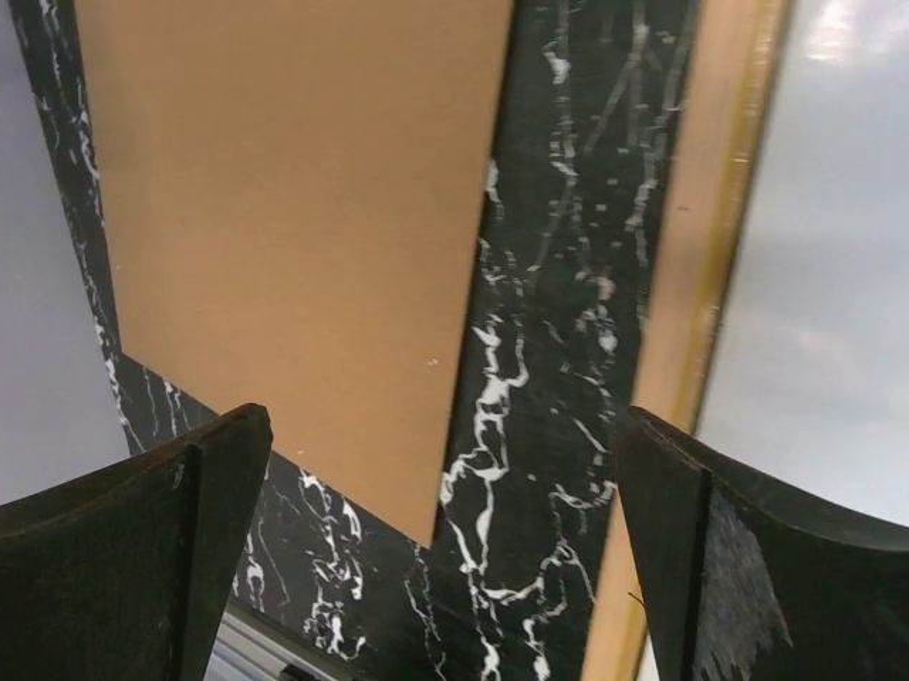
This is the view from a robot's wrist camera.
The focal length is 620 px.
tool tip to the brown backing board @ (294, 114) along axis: 200 mm
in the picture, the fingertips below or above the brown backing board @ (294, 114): Below
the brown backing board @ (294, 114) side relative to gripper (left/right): Left
